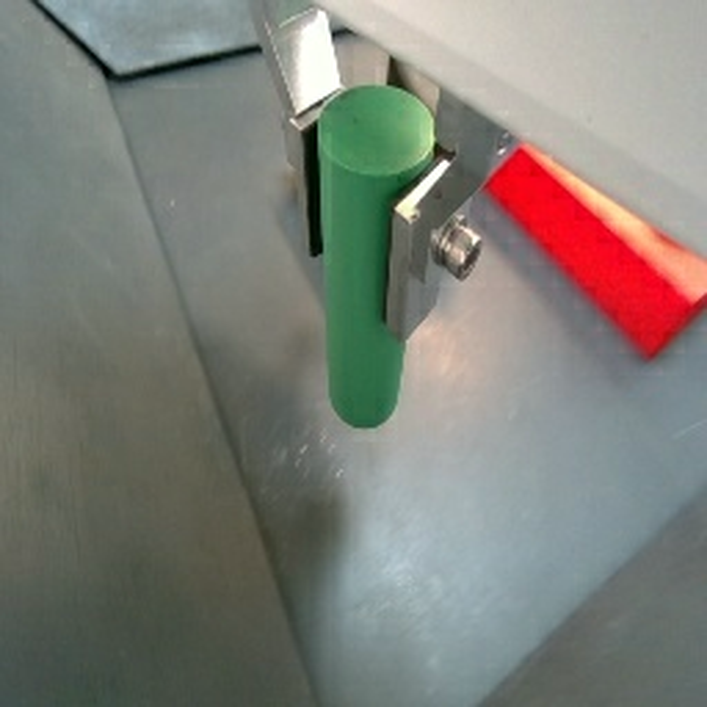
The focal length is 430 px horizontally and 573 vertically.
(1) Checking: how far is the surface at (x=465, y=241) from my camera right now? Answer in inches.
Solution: 4.5 in
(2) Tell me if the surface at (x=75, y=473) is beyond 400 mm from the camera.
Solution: nope
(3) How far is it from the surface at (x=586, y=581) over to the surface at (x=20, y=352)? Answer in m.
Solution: 0.296 m
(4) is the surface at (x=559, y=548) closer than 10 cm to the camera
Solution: nope
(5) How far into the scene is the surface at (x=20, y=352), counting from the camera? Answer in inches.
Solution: 7.2 in
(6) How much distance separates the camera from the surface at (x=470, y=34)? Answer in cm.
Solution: 7.0 cm
